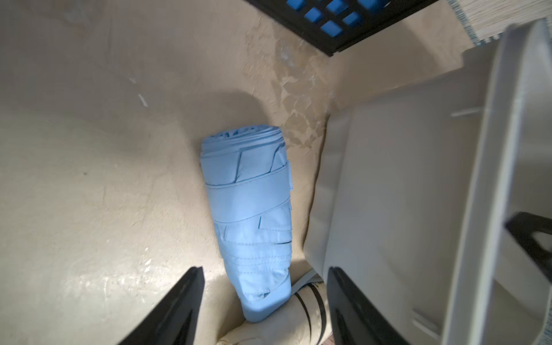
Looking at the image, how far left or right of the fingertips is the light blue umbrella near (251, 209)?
0.012 meters to the left.
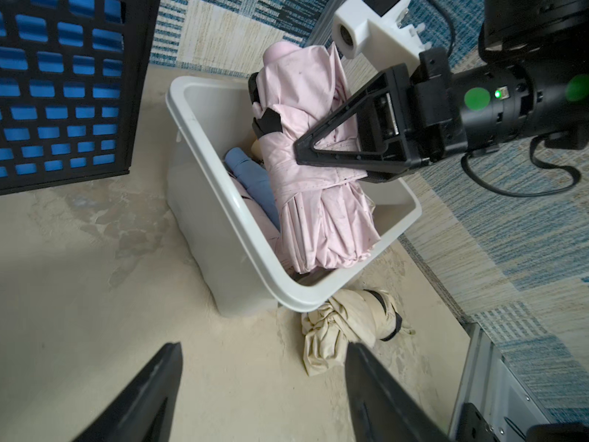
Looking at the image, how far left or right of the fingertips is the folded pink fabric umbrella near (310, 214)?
0.034 meters to the right.
